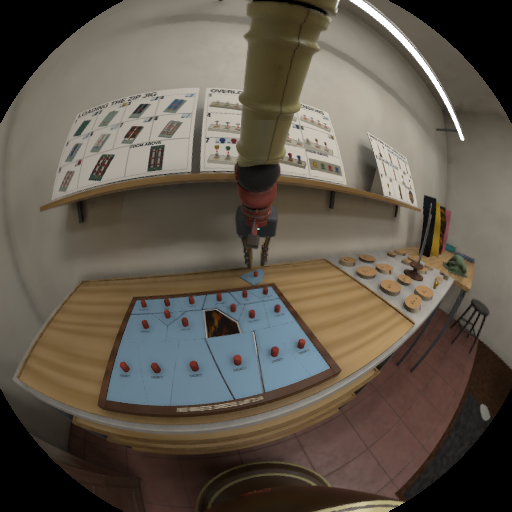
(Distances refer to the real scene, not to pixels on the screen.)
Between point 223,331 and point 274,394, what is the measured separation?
0.16 metres

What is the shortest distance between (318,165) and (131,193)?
1.851 ft

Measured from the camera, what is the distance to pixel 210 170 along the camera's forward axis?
339mm

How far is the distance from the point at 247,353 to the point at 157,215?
0.46 metres

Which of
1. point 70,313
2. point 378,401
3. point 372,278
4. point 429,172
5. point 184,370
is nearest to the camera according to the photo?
point 184,370

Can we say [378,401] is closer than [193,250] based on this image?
No

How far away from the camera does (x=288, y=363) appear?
24.1cm

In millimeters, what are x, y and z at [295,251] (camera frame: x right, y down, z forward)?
(156, -18, 675)

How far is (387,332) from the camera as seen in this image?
296 mm

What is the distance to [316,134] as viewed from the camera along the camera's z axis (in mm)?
419

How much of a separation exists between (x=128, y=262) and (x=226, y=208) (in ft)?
1.28

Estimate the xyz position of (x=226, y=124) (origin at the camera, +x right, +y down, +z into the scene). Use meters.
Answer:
(-0.073, -0.327, 0.342)

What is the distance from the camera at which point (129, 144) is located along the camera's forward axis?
0.27 m

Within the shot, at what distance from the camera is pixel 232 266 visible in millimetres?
617

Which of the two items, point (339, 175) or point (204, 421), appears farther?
point (339, 175)

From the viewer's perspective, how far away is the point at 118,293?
39.4 centimetres

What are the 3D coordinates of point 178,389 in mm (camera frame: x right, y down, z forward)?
(-112, 193, 181)

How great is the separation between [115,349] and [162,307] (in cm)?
15.4

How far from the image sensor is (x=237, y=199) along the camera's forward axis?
1.749 ft

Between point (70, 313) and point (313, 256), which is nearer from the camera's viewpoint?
point (70, 313)

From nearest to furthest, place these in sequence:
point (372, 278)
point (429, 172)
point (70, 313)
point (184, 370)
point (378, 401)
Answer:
point (184, 370)
point (70, 313)
point (372, 278)
point (378, 401)
point (429, 172)

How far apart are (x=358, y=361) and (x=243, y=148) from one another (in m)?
0.41

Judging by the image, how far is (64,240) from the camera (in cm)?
36.1
